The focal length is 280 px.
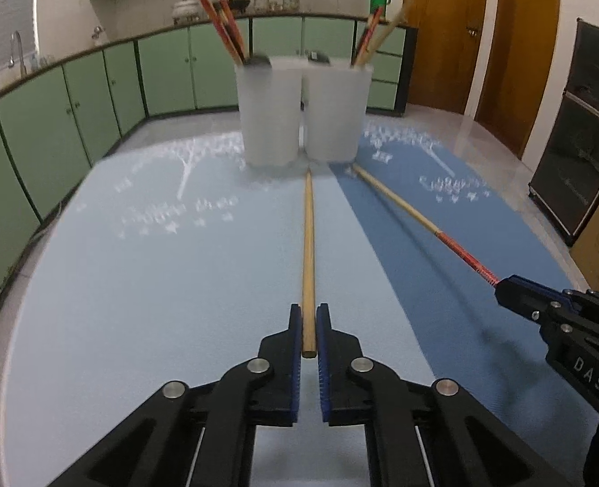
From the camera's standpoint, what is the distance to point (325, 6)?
1708 mm

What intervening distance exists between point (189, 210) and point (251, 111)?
124mm

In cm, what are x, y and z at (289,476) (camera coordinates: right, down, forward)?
(-0.6, 12.6, 10.9)

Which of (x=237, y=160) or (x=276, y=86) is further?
(x=237, y=160)

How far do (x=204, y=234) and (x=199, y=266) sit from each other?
1.43 inches

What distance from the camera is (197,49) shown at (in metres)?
1.555

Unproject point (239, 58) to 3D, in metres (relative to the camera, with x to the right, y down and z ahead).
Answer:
(-0.062, -0.185, 0.225)

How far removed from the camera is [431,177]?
317mm

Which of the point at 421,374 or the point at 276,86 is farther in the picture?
the point at 276,86

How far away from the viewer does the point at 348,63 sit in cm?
29.4

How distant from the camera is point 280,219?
0.829ft

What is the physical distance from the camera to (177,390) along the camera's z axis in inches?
2.47

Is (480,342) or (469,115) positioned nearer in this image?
(480,342)

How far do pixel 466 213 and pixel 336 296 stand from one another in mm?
193

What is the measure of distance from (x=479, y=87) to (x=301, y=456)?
10.339ft

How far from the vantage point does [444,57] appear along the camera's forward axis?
1.945m

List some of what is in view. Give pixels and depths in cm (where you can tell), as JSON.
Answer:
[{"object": "light blue mat", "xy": [151, 272], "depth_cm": 20.5}, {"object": "dark appliance", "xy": [590, 124]}, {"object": "plain wooden chopstick", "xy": [308, 250]}]

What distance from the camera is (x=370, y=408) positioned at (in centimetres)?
6.2
